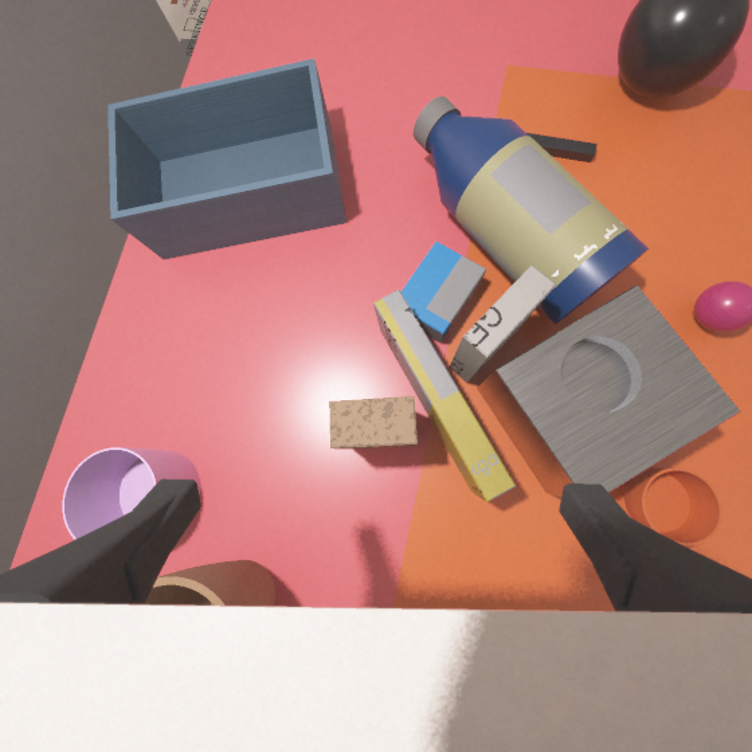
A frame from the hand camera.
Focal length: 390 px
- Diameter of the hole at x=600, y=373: 3.8 cm
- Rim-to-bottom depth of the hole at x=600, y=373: 1.0 cm
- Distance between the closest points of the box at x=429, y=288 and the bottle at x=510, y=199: 0.8 cm
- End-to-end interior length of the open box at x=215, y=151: 13.2 cm
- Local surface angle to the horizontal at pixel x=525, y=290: 0 deg
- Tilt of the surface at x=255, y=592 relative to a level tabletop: 80 deg
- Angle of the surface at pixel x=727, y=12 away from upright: 52 deg
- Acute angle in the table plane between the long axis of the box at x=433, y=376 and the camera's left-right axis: 62 deg
